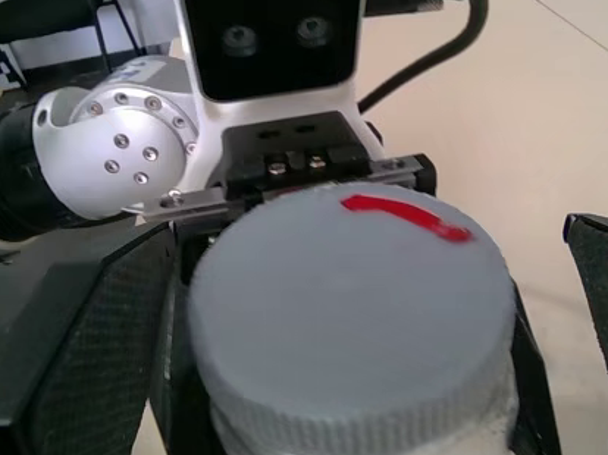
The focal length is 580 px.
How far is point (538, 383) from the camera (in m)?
0.10
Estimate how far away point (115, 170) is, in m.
0.23
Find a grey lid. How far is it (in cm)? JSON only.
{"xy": [353, 332], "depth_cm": 7.5}
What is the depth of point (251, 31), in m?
0.14
